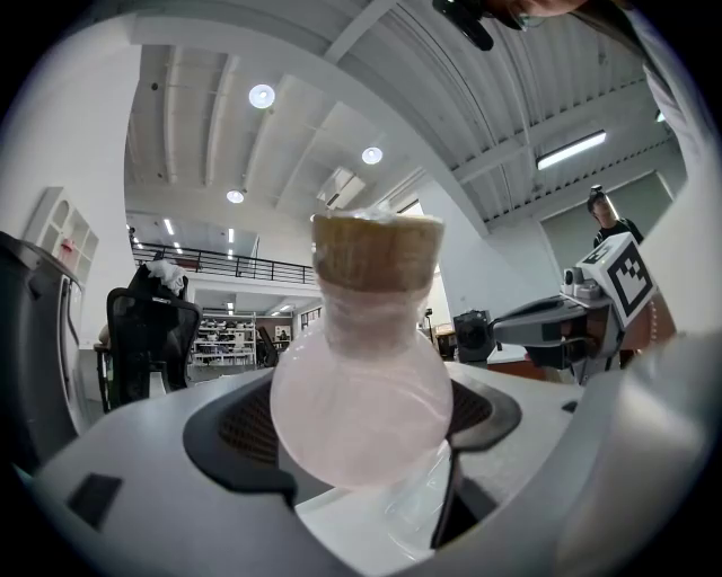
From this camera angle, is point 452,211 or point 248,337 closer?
point 452,211

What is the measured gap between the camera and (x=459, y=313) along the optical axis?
139.12 inches

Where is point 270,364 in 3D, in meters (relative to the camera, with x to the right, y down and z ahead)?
(-1.209, 1.086, 2.028)

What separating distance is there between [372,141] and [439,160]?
13.131 feet

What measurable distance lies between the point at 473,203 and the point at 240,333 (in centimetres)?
716.0

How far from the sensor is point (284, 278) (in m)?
6.260

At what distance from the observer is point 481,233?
121.56 inches

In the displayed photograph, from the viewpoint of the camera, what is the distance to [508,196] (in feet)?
7.413

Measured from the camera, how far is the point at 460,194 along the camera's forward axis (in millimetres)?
1986

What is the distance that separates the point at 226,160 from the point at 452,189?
6360mm

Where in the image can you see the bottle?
[362, 394]

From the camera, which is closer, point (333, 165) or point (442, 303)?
point (442, 303)

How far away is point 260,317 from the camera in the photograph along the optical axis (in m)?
7.668

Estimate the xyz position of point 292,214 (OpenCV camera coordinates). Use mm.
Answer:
(-2888, -3056, 6791)

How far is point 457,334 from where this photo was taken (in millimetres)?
2873

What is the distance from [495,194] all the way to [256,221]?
23.978 feet

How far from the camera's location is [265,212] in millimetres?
6002

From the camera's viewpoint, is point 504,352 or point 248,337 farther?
point 248,337
